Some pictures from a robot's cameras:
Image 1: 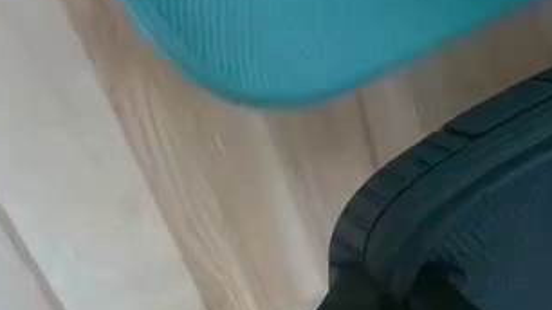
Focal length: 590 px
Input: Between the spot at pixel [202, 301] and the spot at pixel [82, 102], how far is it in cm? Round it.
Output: Straight line: 8 centimetres.
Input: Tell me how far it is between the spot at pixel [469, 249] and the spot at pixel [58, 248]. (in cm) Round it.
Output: roughly 14 centimetres
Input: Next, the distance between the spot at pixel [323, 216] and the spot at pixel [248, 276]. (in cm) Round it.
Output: About 4 centimetres.
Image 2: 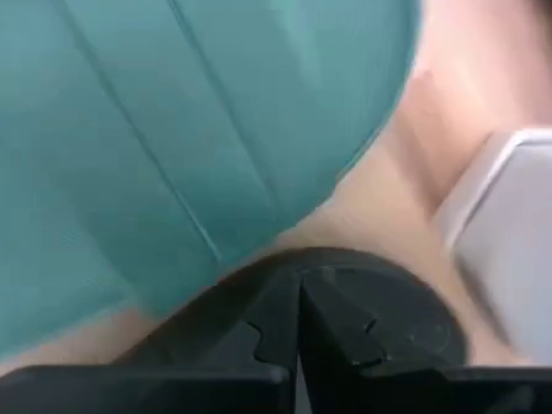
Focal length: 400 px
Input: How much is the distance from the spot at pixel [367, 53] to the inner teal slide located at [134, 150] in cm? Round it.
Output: I'd say 9 centimetres.
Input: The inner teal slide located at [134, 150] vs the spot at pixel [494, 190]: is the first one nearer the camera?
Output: yes
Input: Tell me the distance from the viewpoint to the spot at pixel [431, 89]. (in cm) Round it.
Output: Depth: 22 centimetres.
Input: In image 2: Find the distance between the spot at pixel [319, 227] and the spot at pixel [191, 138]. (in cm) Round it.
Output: Looks like 8 centimetres.
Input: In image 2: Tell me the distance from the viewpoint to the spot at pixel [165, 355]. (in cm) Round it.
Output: It's roughly 16 centimetres from the lens.
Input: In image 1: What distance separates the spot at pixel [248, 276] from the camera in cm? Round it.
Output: Approximately 22 centimetres.
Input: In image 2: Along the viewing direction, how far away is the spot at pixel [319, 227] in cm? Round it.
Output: The depth is 18 centimetres.
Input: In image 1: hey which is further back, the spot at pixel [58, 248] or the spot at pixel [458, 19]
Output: The farther one is the spot at pixel [58, 248].
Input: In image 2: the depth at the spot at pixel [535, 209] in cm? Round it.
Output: That's 17 centimetres.
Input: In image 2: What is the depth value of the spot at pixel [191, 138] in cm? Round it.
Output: 12 centimetres or so.
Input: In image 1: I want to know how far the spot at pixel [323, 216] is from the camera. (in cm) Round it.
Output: I'd say 22 centimetres.
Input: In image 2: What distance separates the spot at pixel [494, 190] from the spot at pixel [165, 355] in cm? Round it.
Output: Straight line: 17 centimetres.
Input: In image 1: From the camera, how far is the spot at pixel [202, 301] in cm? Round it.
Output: Around 22 centimetres.
